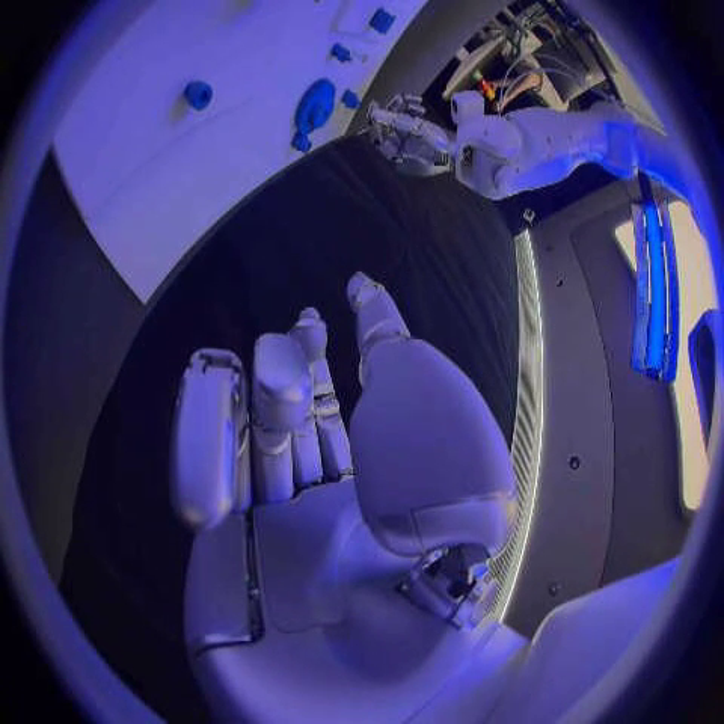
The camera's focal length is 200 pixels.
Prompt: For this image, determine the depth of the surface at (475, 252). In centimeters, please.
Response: 124 cm

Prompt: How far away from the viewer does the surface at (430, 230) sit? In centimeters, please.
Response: 98 cm

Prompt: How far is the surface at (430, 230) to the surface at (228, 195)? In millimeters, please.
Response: 1071 mm

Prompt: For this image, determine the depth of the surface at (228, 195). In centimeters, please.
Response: 17 cm

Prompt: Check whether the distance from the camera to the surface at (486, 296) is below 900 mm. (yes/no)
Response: No

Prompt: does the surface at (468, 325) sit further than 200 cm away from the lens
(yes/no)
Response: No

